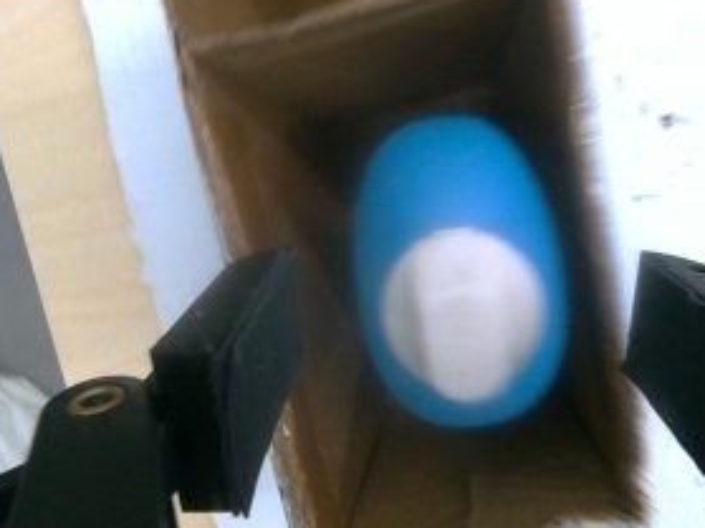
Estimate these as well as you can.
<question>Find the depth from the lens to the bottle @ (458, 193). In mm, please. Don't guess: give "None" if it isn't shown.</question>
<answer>160 millimeters</answer>
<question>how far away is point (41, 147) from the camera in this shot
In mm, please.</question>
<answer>360 millimeters</answer>
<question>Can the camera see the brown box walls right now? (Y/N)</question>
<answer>Y</answer>
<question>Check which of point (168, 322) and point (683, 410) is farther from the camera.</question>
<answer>Point (168, 322)</answer>
